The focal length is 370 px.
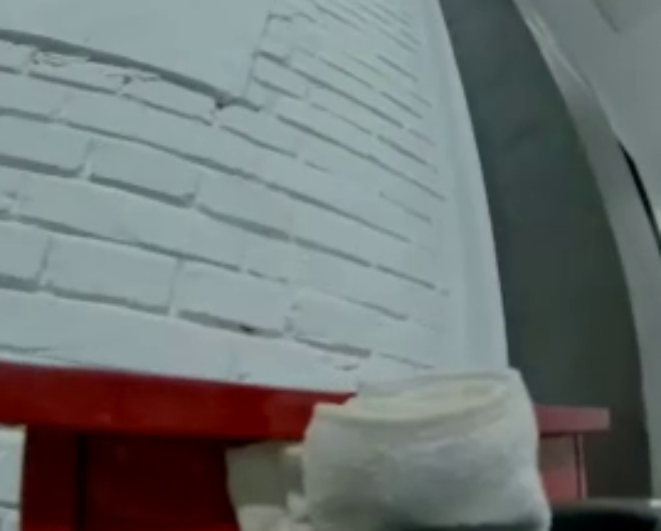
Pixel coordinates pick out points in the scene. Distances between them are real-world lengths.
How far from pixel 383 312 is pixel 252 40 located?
1.535 ft

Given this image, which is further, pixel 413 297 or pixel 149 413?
pixel 413 297

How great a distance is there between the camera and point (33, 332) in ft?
0.888

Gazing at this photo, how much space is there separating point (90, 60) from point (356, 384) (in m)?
0.521

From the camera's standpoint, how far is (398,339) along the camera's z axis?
0.484 metres

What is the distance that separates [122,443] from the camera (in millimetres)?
98

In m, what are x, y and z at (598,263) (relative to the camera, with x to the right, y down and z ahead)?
(0.368, -0.019, 0.462)

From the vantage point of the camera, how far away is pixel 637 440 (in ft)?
1.092

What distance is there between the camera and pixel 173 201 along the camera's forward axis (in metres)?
0.396

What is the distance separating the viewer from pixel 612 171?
2.020ft

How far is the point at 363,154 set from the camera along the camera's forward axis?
1.962ft

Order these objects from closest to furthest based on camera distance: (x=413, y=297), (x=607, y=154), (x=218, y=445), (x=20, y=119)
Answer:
(x=218, y=445)
(x=20, y=119)
(x=413, y=297)
(x=607, y=154)

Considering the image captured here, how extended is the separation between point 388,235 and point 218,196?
0.816 feet

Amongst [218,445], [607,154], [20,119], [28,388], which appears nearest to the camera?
[28,388]

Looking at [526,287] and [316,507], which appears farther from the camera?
[526,287]

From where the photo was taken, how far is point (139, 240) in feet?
1.174

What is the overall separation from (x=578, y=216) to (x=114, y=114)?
2.058ft

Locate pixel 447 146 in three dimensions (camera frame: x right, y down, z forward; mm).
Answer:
(233, -244, 751)

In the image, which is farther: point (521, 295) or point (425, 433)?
point (521, 295)

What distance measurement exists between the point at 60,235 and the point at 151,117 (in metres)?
0.186

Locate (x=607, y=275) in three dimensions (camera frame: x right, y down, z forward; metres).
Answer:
(0.372, -0.004, 0.444)

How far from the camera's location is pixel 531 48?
69.0 cm

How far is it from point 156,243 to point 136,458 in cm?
30.4
